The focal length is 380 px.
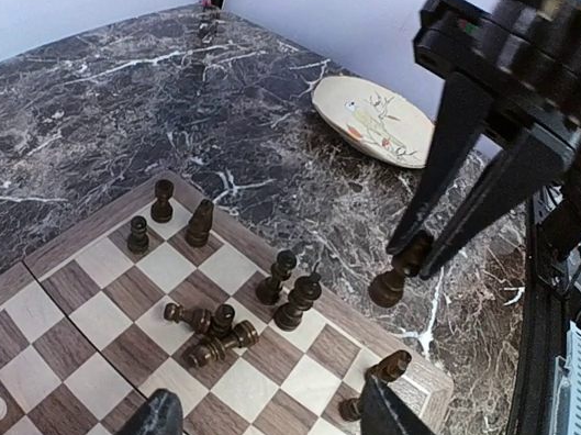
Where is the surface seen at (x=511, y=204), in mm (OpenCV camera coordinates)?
(82, -4, 124)

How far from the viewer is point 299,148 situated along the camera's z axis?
1.376ft

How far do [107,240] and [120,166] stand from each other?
4.21 inches

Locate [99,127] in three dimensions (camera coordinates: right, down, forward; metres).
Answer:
(-0.194, -0.091, 0.342)

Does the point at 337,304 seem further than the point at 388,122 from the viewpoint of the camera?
No

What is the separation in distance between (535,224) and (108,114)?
1.891 feet

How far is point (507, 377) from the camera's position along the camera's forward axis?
0.973 ft

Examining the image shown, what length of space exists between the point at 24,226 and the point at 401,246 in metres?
0.271

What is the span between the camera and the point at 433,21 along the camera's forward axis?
0.126 metres

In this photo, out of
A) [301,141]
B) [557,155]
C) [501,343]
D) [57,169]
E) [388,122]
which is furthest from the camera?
[388,122]

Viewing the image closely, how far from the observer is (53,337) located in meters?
0.182

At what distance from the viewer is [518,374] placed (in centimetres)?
30.2

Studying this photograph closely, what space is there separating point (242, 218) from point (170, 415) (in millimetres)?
252

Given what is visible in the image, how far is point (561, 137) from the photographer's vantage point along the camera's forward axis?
10.9 cm

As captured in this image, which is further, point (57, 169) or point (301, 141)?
point (301, 141)

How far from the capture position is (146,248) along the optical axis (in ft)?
0.795

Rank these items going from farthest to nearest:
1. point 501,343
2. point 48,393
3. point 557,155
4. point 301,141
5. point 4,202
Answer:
point 301,141 → point 501,343 → point 4,202 → point 48,393 → point 557,155

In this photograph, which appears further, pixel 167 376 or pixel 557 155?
pixel 167 376

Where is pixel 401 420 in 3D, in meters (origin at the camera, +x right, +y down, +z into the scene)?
(0.025, 0.044, 0.073)

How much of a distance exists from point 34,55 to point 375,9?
1.877 ft

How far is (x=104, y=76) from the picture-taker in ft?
1.321

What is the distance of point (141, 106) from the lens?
0.385 meters

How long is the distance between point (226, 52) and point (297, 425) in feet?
1.671
